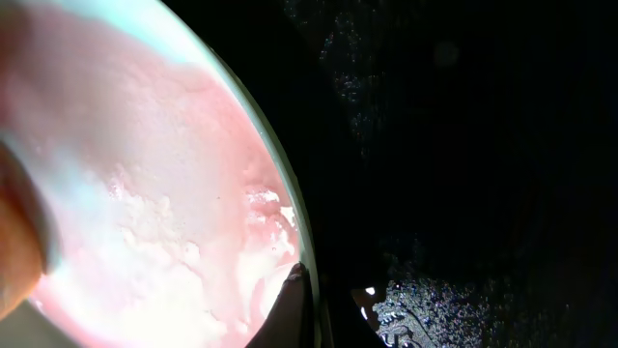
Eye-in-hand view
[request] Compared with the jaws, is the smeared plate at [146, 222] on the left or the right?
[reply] left
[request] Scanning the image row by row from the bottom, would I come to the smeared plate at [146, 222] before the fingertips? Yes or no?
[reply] no
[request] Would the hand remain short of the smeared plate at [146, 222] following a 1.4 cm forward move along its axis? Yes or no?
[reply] yes
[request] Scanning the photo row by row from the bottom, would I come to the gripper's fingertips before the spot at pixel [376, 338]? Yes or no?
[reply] no
